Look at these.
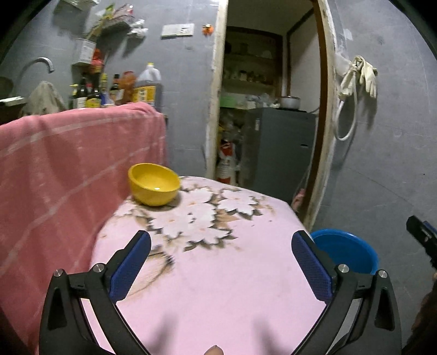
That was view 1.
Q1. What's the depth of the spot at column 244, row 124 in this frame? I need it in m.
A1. 1.602

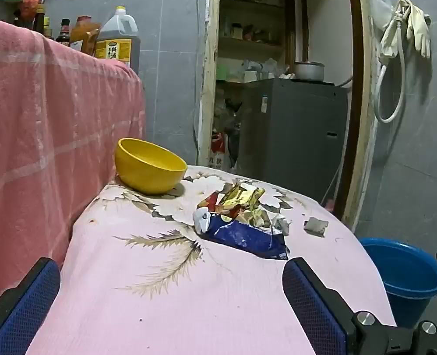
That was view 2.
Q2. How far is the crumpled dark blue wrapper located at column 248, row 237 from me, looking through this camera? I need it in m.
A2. 0.347

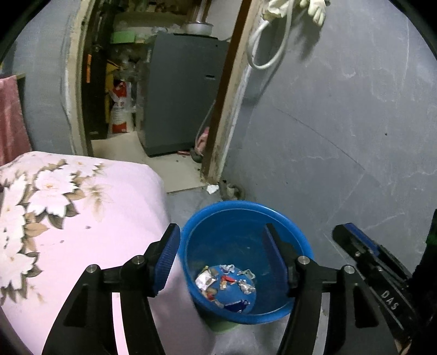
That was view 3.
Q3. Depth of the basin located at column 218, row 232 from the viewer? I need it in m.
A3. 0.412

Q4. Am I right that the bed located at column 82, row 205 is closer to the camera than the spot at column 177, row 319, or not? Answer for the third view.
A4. no

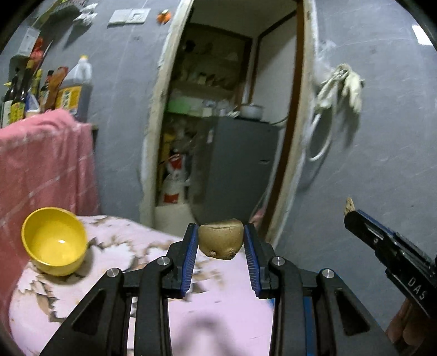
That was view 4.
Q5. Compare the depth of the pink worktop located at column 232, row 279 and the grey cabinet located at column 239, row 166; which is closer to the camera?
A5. pink worktop

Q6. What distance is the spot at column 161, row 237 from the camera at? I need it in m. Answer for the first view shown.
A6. 0.297

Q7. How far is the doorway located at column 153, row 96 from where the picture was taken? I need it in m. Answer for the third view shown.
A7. 0.841

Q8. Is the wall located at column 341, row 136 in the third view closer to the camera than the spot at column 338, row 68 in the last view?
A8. yes

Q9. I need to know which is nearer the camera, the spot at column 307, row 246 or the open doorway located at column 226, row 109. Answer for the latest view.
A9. spot at column 307, row 246

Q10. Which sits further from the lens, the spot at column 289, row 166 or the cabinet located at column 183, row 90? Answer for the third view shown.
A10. cabinet located at column 183, row 90

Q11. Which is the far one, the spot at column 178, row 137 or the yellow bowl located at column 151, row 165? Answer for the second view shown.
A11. spot at column 178, row 137

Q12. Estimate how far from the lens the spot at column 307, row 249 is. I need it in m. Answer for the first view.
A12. 0.085

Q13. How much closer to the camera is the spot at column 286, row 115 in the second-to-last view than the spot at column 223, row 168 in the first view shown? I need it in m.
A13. 1.175

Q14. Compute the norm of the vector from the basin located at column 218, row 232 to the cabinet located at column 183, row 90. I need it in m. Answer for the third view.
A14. 0.895

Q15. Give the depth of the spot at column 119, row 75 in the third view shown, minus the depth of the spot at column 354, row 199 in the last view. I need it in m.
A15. 0.458

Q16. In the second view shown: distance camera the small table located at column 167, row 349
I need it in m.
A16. 0.178

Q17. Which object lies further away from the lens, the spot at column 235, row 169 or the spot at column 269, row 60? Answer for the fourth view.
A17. spot at column 269, row 60

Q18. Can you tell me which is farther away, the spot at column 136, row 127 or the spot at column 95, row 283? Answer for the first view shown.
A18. spot at column 136, row 127

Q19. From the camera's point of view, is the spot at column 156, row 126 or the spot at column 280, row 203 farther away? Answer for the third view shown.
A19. spot at column 156, row 126

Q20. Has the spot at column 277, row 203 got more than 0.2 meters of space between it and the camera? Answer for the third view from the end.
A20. yes

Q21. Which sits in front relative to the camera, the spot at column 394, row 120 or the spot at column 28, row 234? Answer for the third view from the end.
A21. spot at column 28, row 234

